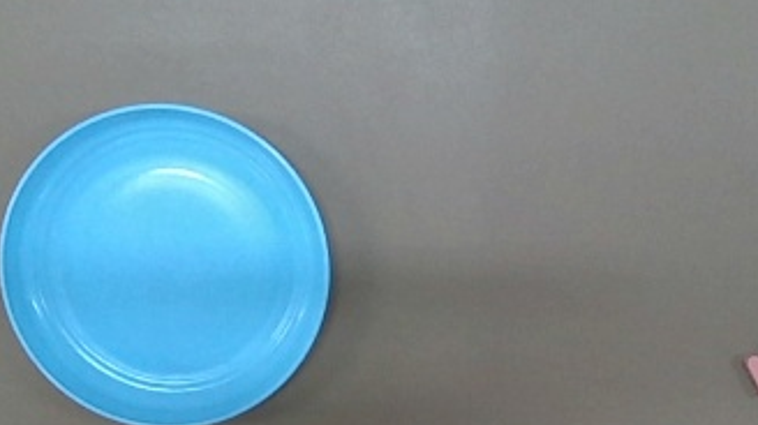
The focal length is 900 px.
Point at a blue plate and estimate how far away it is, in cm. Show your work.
Pixel: (162, 236)
Endpoints: (1, 266), (329, 266)
Span in the image = 329 - 1 = 328 px
Actual span ≈ 19.6 cm
Distance from the camera = focal length * actual span / span in the image = 900 * 19.6 / 328 = 53.8 cm
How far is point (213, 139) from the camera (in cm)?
52.9
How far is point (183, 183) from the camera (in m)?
0.540
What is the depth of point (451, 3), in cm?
52.7
